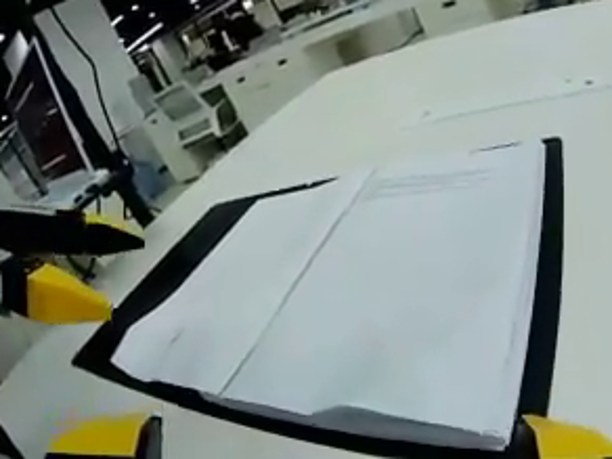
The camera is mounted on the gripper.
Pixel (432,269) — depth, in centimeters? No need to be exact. approx. 29 cm
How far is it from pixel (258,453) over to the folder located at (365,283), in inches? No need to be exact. approx. 6 in
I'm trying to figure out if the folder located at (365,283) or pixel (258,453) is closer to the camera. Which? pixel (258,453)
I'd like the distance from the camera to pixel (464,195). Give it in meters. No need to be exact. approx. 0.35 m
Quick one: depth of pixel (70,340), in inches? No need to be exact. approx. 20 in
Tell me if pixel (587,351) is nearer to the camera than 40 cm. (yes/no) yes
